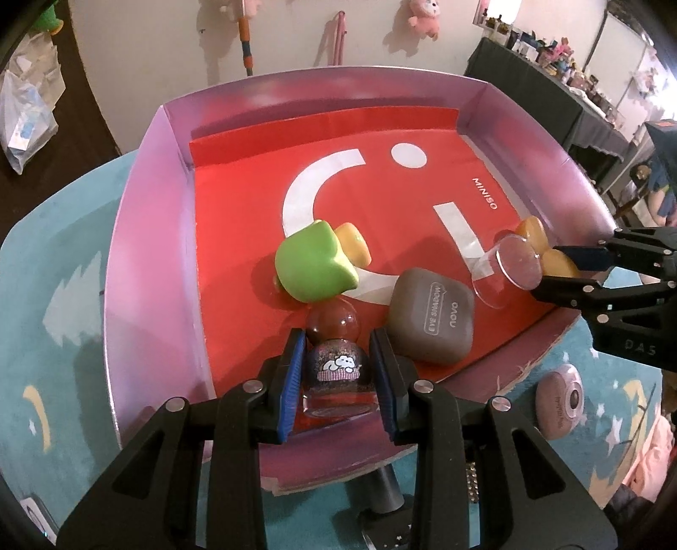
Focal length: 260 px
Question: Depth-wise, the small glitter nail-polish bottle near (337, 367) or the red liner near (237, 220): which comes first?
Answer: the small glitter nail-polish bottle

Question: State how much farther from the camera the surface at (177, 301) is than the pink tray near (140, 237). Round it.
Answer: 1 in

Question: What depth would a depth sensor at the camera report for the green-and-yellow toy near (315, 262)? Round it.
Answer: 5 in

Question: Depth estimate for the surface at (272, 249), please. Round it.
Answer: 6 in

